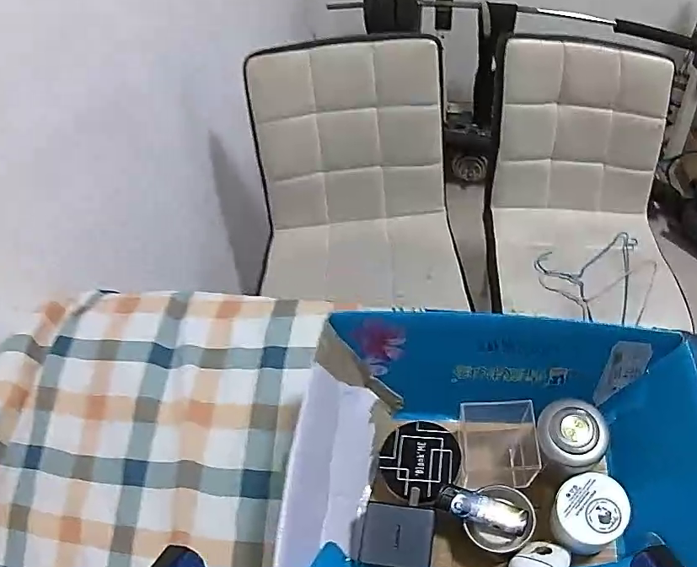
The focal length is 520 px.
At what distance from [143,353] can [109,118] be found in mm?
458

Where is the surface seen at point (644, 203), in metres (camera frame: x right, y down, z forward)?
(0.701, -0.226, 1.106)

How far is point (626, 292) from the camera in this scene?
0.96 m

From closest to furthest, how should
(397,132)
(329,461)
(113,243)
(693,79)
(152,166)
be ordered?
(329,461) < (113,243) < (152,166) < (397,132) < (693,79)

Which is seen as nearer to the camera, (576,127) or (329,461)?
(329,461)

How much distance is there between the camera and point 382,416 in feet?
1.59

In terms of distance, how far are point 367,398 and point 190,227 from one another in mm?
784

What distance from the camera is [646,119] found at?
3.205 feet

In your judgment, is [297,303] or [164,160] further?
[164,160]

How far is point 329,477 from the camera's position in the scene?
42.4 cm

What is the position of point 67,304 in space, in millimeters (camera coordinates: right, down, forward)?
(-397, 9, 658)

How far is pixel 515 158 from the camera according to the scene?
1089mm

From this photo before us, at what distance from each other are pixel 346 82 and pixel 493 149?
13.78 inches

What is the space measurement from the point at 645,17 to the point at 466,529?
2172 mm

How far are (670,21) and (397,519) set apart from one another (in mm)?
2250

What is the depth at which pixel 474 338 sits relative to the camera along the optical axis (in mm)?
445

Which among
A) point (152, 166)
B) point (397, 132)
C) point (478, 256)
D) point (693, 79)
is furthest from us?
point (693, 79)

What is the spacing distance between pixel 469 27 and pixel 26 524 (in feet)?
6.69

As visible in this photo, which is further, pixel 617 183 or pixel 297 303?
pixel 617 183

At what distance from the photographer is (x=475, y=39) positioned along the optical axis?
6.146ft

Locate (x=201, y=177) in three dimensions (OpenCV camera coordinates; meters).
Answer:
(-0.342, -0.255, 1.159)

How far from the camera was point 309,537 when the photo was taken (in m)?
0.37

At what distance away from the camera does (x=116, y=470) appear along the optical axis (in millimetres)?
494
